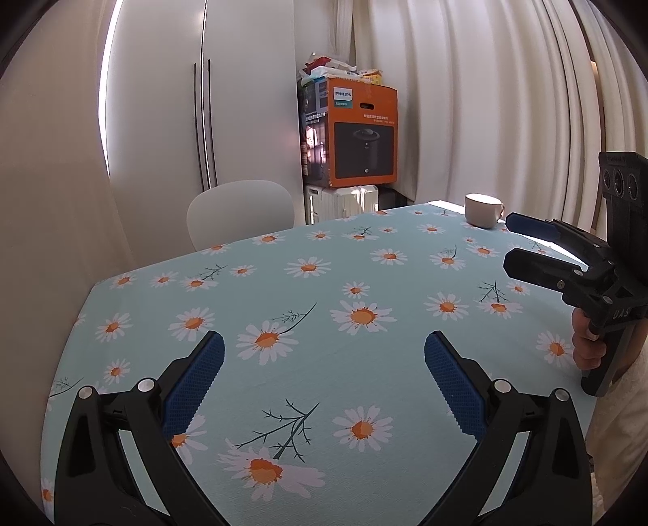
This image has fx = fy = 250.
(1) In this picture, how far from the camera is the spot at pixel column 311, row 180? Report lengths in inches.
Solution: 49 inches
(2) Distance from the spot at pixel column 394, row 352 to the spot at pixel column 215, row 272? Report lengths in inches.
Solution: 11 inches
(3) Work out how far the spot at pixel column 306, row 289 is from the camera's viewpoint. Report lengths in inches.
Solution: 13 inches
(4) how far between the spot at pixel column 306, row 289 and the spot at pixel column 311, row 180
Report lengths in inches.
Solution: 41 inches
